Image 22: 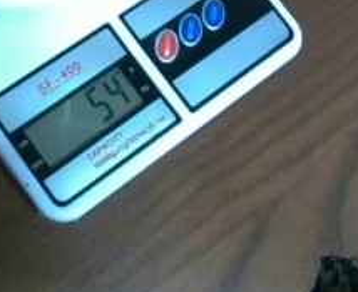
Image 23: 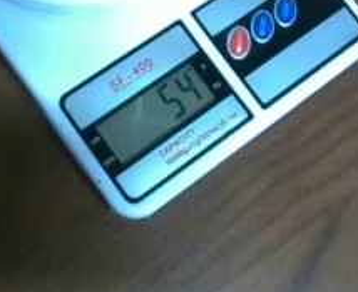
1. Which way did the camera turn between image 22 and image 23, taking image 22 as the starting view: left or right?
Left
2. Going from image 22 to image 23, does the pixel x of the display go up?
Yes
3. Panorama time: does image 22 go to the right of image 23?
Yes
